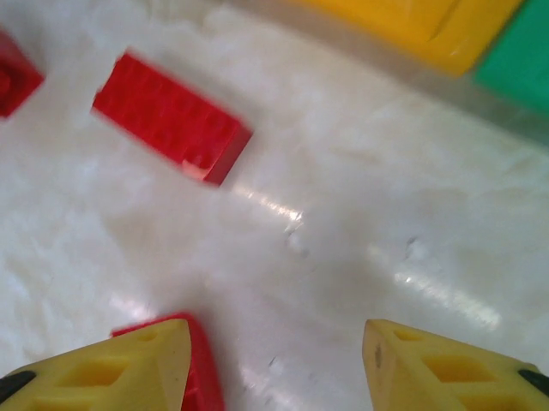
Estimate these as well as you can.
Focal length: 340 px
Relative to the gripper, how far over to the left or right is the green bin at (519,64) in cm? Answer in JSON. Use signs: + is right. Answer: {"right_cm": 7.5}
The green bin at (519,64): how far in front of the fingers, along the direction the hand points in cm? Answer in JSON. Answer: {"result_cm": 4.2}
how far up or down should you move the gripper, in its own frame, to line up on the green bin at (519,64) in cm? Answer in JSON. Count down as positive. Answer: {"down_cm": -6.8}
